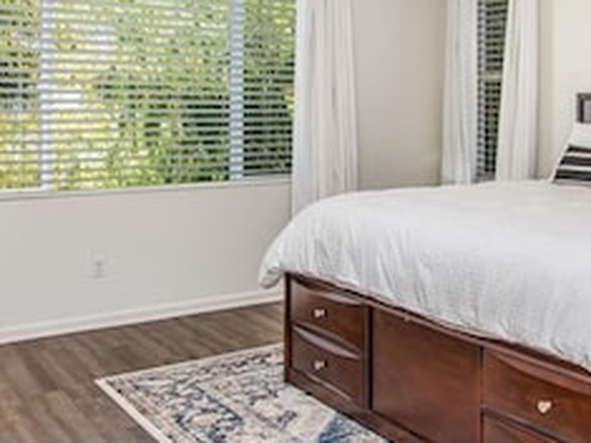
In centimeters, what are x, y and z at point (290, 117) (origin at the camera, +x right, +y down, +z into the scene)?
(-2, -74, 555)

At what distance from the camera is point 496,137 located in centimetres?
566

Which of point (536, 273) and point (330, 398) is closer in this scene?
point (536, 273)

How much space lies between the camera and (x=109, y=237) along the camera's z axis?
504cm

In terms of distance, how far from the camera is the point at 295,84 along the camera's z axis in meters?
5.42

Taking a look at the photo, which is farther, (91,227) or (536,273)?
(91,227)

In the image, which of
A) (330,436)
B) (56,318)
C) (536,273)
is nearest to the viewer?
(536,273)

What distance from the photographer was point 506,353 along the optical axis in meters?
2.60

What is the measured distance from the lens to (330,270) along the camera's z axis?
345 cm

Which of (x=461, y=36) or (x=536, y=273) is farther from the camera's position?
(x=461, y=36)

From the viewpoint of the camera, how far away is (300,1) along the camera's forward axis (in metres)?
5.32

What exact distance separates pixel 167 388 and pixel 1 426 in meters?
0.70

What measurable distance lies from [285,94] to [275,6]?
610mm

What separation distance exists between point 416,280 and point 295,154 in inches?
104

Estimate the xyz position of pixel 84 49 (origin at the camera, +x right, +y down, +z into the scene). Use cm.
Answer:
(-123, -104, 484)

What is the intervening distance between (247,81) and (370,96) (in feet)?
3.17

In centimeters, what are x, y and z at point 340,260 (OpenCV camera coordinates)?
(20, 15, 338)

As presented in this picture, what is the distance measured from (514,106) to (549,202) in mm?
1927

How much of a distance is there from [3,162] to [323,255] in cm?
218

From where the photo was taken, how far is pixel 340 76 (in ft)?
17.8

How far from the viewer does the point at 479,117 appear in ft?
18.8

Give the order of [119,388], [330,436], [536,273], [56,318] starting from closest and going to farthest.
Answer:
[536,273] → [330,436] → [119,388] → [56,318]

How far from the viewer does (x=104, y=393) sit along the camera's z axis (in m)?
3.94
